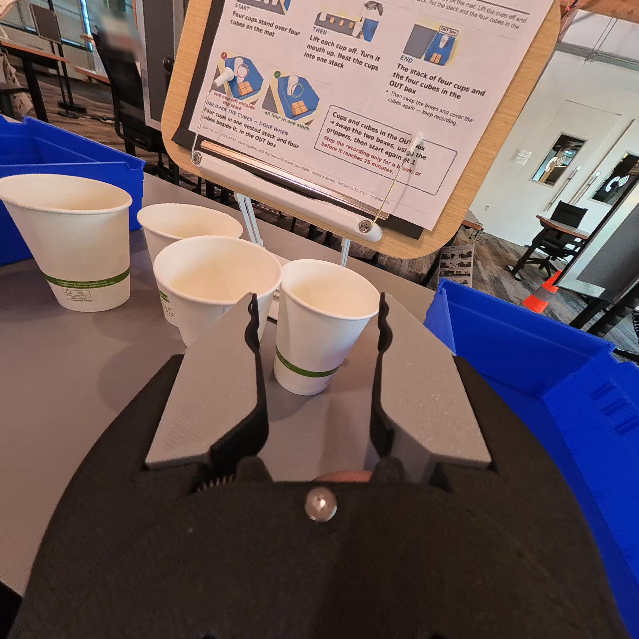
farther object (the surface at (90, 186) | the surface at (538, 407)) = surface at (538, 407)
the surface at (120, 546) depth (inches) = 1.9
camera proximity the surface at (534, 314) vs the surface at (23, 22) = surface at (534, 314)
distance from camera to the surface at (136, 297) (inches) = 12.3
